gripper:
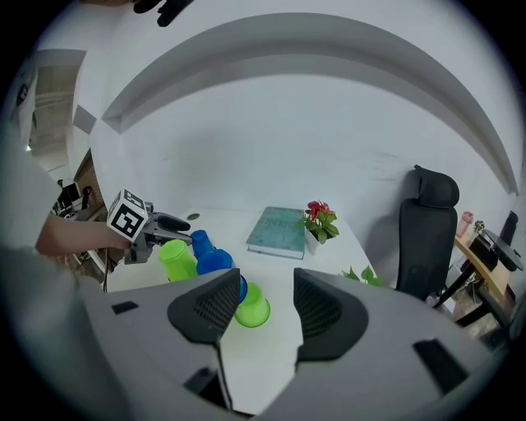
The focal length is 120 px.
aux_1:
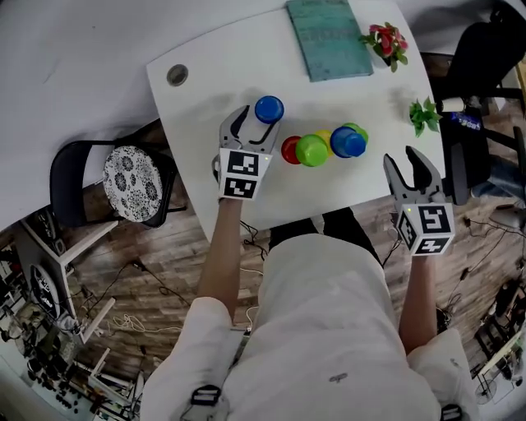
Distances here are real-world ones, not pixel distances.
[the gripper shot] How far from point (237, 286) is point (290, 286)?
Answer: ~22.3 centimetres.
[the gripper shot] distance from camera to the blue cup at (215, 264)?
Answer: ~14.7 centimetres.
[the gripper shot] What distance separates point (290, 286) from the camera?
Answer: ~26.7 centimetres.
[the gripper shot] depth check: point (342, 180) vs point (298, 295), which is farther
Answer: Point (342, 180).
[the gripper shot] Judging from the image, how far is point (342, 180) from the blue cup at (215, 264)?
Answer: ~51.9 centimetres.
